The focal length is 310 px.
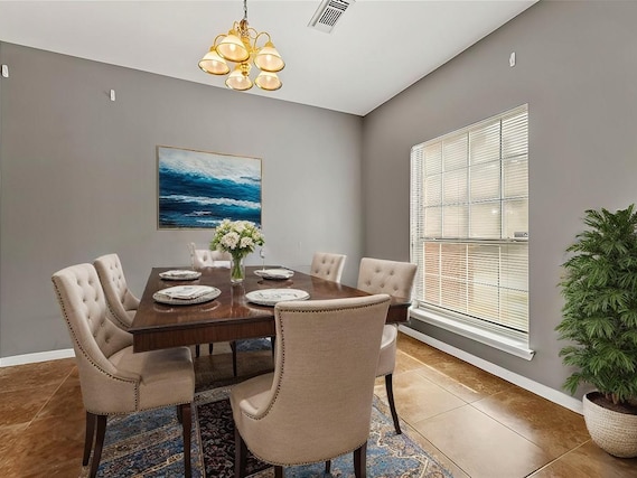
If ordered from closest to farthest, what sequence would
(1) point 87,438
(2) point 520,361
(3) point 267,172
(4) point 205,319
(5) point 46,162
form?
(4) point 205,319 → (1) point 87,438 → (2) point 520,361 → (5) point 46,162 → (3) point 267,172

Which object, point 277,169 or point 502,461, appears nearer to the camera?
point 502,461

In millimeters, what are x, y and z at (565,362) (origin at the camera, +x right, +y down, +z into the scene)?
(1455, 723, 1815)

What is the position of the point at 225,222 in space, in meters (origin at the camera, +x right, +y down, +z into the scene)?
(-0.65, -0.12, 2.16)

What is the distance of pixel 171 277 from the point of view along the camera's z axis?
222 cm

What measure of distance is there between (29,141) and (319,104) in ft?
10.4

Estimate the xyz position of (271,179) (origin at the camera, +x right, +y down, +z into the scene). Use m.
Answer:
(-0.61, -0.77, 4.03)

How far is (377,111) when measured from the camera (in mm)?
4291

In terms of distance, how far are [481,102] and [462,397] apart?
2.52 meters

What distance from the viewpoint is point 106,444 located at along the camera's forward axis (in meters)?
1.75

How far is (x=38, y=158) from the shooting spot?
300cm

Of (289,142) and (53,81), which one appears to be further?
(289,142)

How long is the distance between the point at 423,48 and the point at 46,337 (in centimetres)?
458

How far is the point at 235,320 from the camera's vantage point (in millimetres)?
1303

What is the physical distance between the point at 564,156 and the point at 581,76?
53 centimetres

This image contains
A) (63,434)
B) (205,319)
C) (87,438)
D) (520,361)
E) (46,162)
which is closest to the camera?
(205,319)

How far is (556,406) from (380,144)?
11.0ft

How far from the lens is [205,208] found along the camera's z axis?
12.0 feet

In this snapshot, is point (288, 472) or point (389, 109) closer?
point (288, 472)

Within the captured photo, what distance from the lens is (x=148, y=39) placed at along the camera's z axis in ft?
9.26

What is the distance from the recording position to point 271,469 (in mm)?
1573

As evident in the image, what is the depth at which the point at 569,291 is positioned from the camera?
1844mm

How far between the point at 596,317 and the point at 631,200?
0.78 meters
